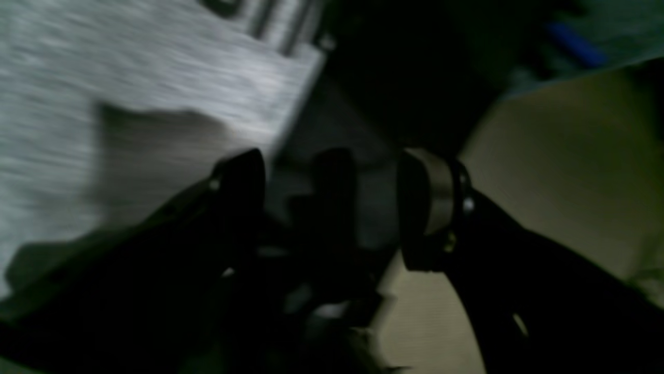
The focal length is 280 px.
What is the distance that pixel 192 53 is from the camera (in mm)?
122

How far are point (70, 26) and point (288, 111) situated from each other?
90mm

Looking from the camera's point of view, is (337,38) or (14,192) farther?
(337,38)

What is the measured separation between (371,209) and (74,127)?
0.13 meters

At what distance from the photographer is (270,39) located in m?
0.13

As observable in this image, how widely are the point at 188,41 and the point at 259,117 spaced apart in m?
0.04

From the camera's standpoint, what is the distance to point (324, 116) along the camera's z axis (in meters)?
0.14

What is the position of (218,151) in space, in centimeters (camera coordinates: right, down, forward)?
(-5.4, -1.8, 12.8)

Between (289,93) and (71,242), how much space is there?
11.0 centimetres

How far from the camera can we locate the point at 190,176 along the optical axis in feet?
0.41

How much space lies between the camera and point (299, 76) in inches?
5.45

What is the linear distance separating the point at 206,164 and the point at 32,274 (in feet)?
0.25

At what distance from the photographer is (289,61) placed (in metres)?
0.14

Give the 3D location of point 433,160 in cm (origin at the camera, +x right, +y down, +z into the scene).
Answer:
(2.7, -0.8, 7.9)

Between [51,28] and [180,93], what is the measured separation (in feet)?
0.17

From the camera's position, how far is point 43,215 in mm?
108

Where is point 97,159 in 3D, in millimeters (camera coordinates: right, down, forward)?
(-97, -12, 113)

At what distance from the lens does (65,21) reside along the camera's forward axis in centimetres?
10.8

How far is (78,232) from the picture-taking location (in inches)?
4.39
